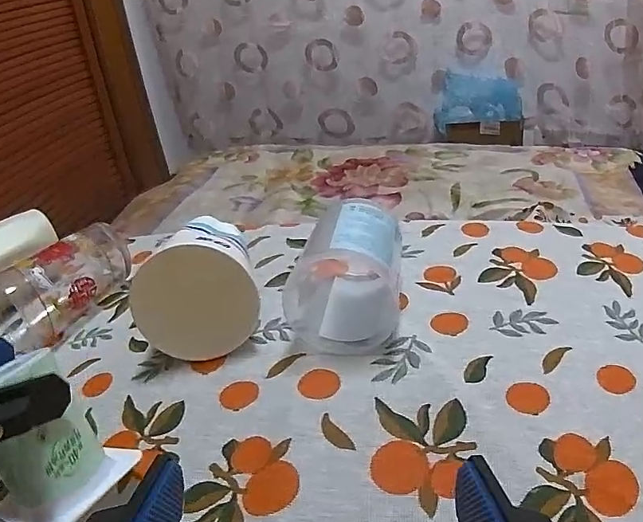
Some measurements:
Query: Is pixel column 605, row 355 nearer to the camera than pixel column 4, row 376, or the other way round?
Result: Pixel column 4, row 376.
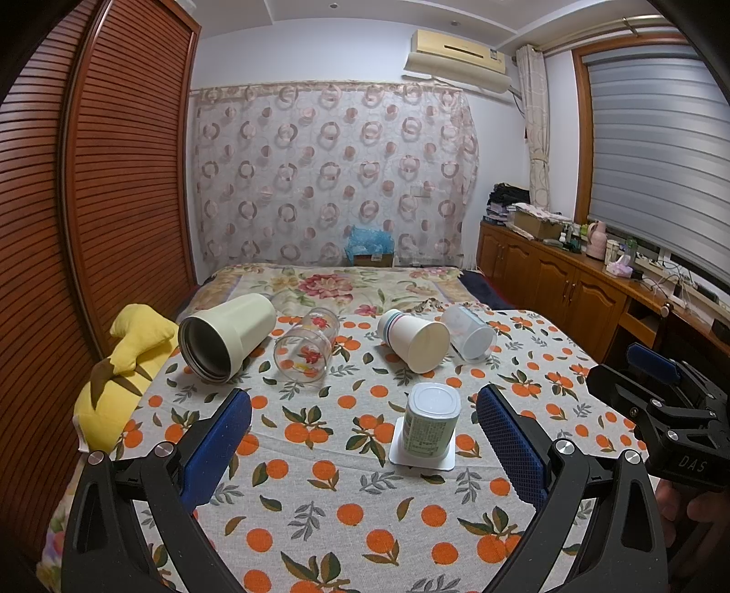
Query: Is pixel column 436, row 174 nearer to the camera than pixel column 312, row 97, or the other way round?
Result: Pixel column 312, row 97.
